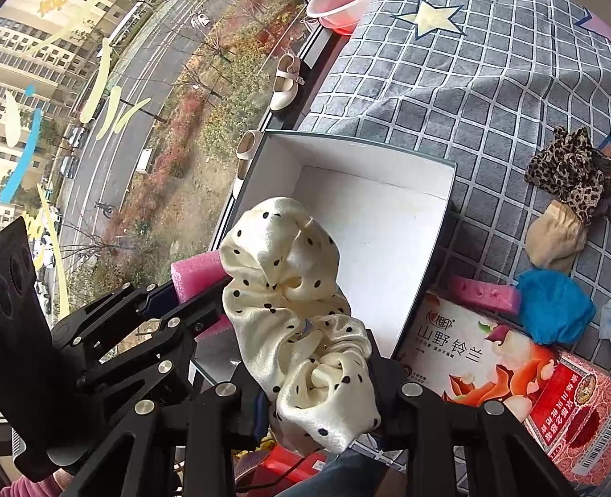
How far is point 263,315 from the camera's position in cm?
8.9

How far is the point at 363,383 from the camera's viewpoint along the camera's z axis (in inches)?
2.97

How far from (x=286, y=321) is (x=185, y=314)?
6.9 centimetres

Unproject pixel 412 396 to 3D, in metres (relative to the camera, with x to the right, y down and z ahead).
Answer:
(0.032, 0.044, 0.069)

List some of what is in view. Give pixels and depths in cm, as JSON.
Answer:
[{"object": "dotted scrunchie", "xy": [293, 319], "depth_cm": 9.1}, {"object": "checked tablecloth", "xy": [473, 87], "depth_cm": 25.4}, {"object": "blue cloth", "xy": [553, 312], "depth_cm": 16.4}]

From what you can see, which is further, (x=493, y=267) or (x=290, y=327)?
(x=493, y=267)

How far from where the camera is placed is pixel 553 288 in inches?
7.12

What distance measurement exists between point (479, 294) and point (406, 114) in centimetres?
23.5

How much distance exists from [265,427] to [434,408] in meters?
0.051

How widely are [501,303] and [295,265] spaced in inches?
8.01

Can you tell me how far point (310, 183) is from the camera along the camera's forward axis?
0.364m

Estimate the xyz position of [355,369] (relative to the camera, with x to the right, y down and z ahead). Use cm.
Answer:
(1.5, 3.7, 7.7)

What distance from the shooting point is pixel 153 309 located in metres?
0.147

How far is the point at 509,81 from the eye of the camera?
9.04 inches

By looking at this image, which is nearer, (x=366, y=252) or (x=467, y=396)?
(x=467, y=396)

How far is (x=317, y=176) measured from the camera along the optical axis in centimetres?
36.0

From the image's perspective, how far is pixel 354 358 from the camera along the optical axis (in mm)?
83

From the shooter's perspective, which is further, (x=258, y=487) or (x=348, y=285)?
(x=258, y=487)
